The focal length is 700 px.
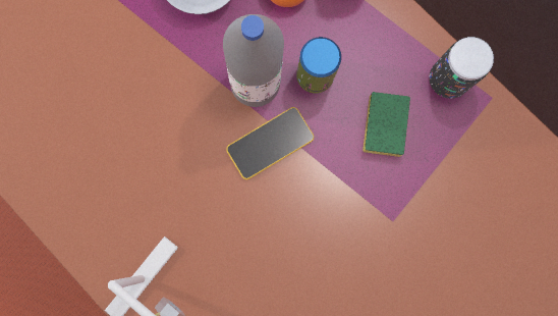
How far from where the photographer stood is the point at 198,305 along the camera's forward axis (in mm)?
1187

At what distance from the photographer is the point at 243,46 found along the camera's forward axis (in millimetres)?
963

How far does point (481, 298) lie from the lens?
1200 mm

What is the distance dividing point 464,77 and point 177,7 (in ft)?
1.603

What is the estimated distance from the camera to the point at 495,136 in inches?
48.69

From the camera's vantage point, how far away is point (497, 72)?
6.833ft

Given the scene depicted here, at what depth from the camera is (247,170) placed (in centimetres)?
120.9

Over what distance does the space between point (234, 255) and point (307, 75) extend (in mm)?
327

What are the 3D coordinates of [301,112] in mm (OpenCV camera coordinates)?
(39, -79, 1233)

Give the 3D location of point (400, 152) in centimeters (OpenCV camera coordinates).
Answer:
(20.3, -0.9, 119.7)

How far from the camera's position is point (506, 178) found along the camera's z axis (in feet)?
4.026

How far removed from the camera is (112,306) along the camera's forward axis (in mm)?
1171

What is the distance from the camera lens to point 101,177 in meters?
1.212

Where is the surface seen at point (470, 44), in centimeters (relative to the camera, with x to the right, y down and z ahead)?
(29.6, -17.6, 111.4)
